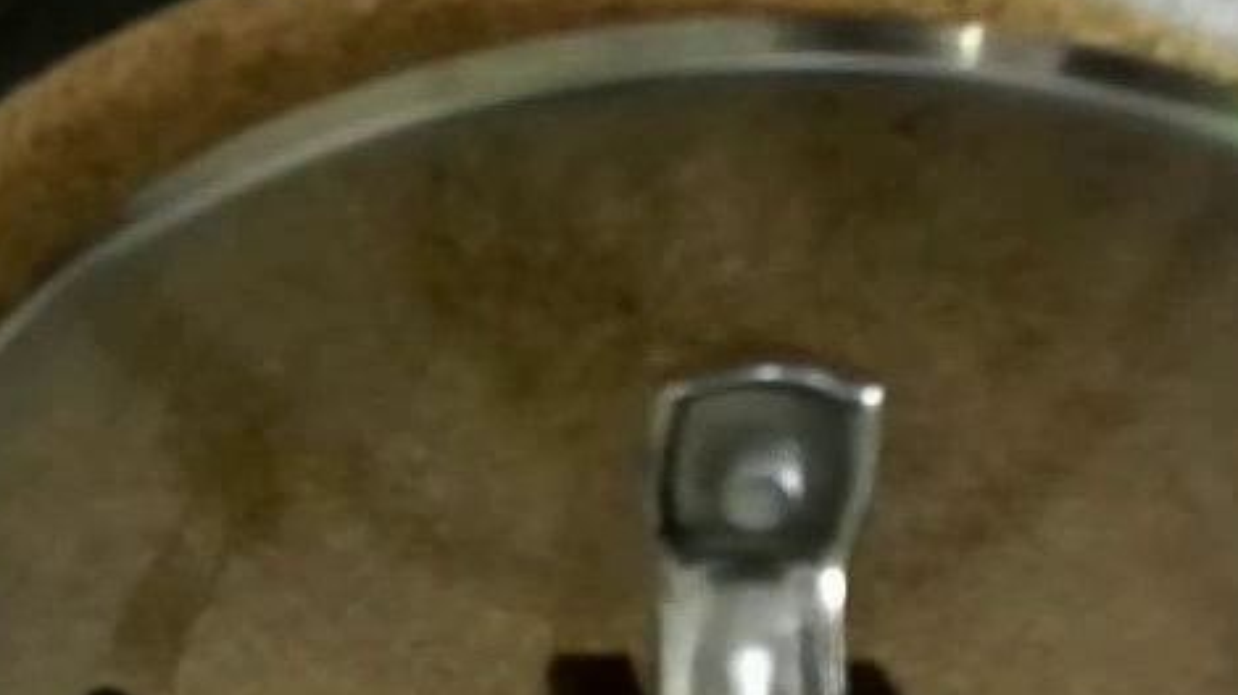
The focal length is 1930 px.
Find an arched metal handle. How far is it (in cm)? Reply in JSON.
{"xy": [767, 488], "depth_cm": 15.1}
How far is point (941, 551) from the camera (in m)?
0.184
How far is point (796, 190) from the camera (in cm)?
15.2
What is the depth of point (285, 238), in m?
0.157
